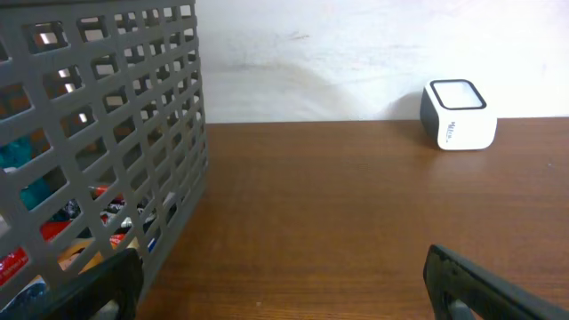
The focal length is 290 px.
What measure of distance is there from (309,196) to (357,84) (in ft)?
0.965

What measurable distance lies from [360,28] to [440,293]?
0.537 metres

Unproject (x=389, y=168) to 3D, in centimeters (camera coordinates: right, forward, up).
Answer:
(16.2, 45.0, -1.2)

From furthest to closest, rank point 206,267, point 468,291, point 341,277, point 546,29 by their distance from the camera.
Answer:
point 546,29 > point 206,267 > point 341,277 > point 468,291

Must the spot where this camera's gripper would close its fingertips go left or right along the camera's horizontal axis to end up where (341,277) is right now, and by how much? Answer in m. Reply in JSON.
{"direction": "right", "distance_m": 0.057}

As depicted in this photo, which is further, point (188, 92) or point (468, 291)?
point (188, 92)

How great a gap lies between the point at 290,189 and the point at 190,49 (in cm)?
22.4

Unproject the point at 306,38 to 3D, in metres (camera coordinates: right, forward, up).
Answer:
(0.039, 0.552, 0.235)

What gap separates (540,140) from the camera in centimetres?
49.8

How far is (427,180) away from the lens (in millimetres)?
419

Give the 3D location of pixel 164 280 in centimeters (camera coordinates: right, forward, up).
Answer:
(-12.5, 29.6, -12.3)

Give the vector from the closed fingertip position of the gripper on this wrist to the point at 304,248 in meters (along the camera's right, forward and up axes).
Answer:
(0.022, 0.228, -0.064)

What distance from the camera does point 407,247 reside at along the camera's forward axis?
0.314 meters

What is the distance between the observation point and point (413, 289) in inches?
10.66

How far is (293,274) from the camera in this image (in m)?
0.293

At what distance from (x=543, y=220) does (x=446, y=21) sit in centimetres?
36.2

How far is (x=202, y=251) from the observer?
32.8 cm

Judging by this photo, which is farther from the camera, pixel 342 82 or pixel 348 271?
pixel 342 82

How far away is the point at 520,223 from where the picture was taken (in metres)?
0.334

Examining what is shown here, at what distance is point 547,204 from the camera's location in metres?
0.357

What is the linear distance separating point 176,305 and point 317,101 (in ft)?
1.518

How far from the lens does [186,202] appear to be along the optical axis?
352 millimetres

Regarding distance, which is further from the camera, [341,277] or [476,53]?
[476,53]

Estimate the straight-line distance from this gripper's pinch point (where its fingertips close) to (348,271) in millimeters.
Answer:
222

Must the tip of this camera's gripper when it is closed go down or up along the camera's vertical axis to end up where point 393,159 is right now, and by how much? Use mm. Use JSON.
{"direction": "up", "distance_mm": 36}

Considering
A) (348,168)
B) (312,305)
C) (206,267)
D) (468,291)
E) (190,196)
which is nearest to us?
(468,291)

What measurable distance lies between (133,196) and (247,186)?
21.1cm
